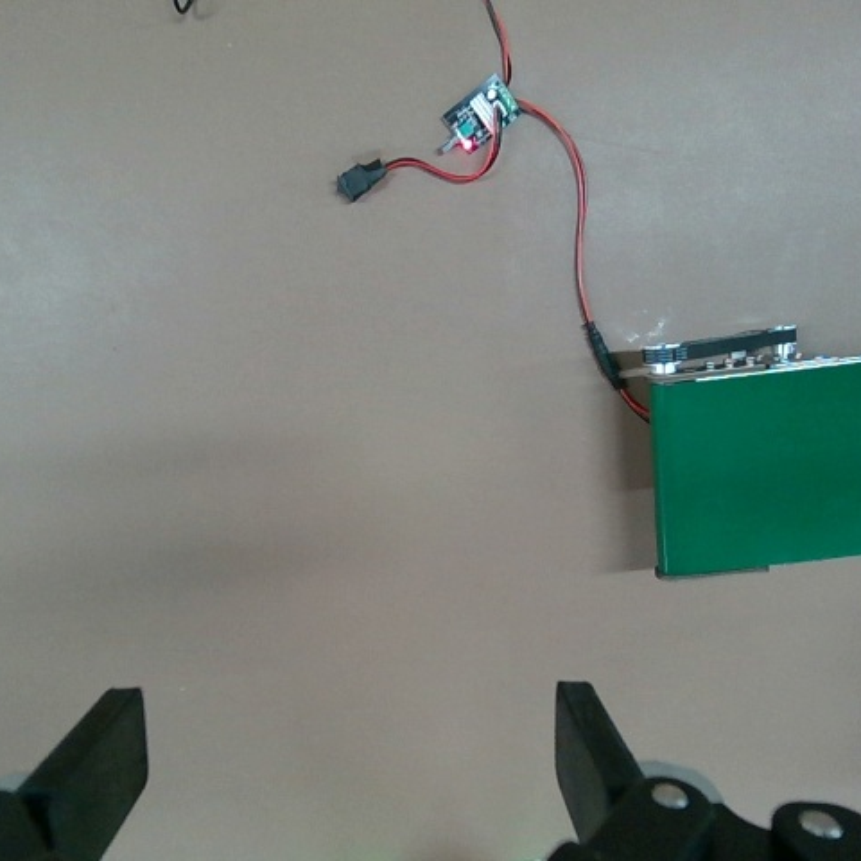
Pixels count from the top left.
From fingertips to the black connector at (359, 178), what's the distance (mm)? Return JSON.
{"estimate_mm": 447}
